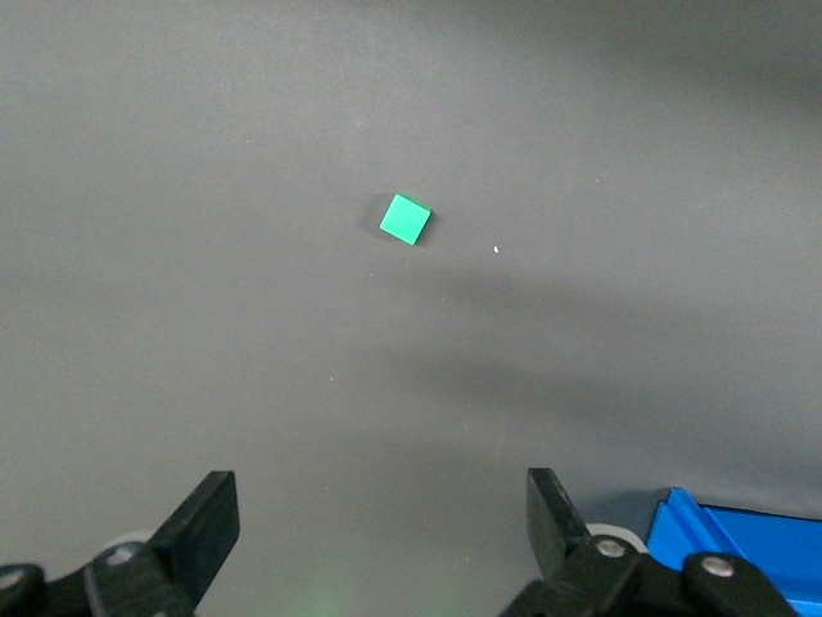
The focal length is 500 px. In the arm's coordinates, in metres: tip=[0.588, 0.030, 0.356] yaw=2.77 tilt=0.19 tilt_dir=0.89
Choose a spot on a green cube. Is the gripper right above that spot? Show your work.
Green cube: at (406, 217)
Spot straight below the gripper: (424, 280)
Error right in the picture ≈ -0.014 m
Error up in the picture ≈ 0.066 m
Picture right, in the arm's axes = (cos(yaw), sin(yaw)) = (cos(2.77), sin(2.77)) = (-0.932, 0.363)
Picture up, in the arm's axes = (-sin(yaw), cos(yaw)) = (-0.363, -0.932)
Move = error right × picture right + error up × picture up = -0.014 × (-0.932, 0.363) + 0.066 × (-0.363, -0.932) = (-0.011, -0.067) m
Goal = tip + move = (0.588, 0.030) + (-0.011, -0.067) = (0.577, -0.037) m
Distance to move = √((-0.011)² + (-0.067)²) = 0.068 m
Lined up (within 0.02 m)? 0.068 ≥ 0.02, so no
